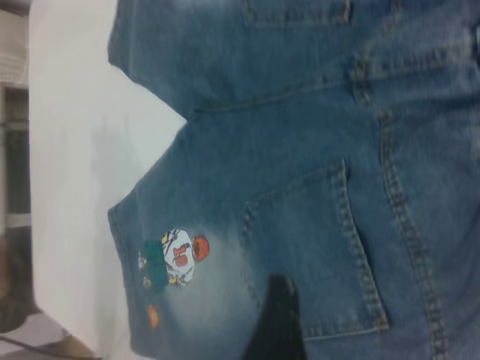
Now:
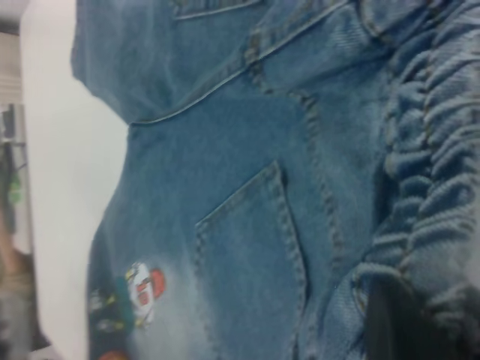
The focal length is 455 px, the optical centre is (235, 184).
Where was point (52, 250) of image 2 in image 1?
[53, 229]
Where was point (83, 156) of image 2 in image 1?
[106, 138]
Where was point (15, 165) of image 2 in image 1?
out of view
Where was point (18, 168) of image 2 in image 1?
out of view
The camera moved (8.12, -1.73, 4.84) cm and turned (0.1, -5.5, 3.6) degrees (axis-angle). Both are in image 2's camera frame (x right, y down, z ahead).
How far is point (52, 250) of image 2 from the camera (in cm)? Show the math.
Same point in image 1: (53, 229)
Lens distortion: small
With the camera's turn undone = (53, 229) rotated by (-0.1, 5.5, -3.6) degrees = (105, 238)
Disparity in x = 105 - 52 = 53 px
Pixels from centre = 105 - 235 = -130 px
Depth = (focal length * move right - pixels from centre * move ahead) / disparity = (455 * 8.12 - (-130) * 4.84) / 53 = (3694.6 - (-629.2)) / 53 = 4323.8 / 53 = 81.6 cm
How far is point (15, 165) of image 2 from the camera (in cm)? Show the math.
Same point in image 1: out of view, so can't triangulate
Depth: about 182.3 cm
